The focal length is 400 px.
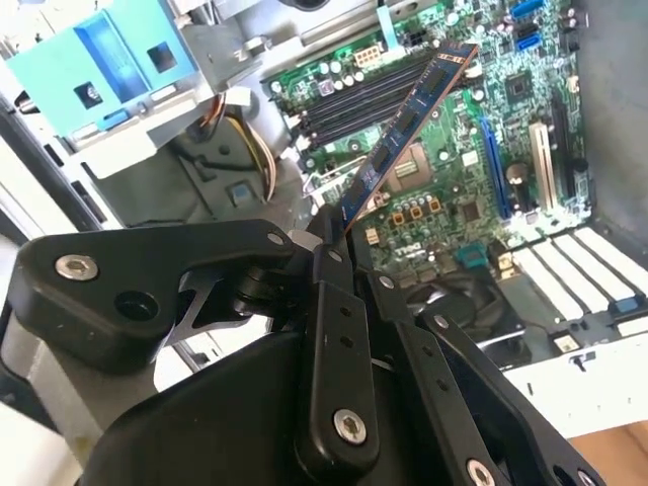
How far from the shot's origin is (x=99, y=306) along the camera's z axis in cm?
6.5

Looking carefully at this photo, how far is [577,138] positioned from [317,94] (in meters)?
0.237

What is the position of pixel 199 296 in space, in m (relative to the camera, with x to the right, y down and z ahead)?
(-0.029, 0.013, 0.096)

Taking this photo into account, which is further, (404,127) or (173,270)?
(404,127)

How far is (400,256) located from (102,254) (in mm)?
364

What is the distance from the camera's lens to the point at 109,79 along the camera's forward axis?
0.635ft

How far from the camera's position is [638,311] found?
11.47 inches

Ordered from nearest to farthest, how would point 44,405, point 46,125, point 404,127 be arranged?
point 44,405, point 404,127, point 46,125

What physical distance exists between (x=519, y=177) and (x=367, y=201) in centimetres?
28.1

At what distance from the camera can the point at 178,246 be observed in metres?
0.087

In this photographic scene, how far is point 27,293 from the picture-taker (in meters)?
0.063

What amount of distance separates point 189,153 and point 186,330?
31.3cm

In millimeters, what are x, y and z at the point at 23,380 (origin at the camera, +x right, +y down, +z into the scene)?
(-54, 25, 72)

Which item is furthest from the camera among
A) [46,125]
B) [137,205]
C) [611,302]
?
[611,302]

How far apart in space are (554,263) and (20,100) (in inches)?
16.60

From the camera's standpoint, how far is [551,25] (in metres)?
0.315

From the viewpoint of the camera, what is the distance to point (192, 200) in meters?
0.380

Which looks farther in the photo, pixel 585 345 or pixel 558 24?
pixel 558 24

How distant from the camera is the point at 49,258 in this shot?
0.222 feet

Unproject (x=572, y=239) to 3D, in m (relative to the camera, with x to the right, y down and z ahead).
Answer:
(0.247, -0.003, 0.394)

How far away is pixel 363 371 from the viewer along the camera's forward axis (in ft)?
0.248

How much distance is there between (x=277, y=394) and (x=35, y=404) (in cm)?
4.5
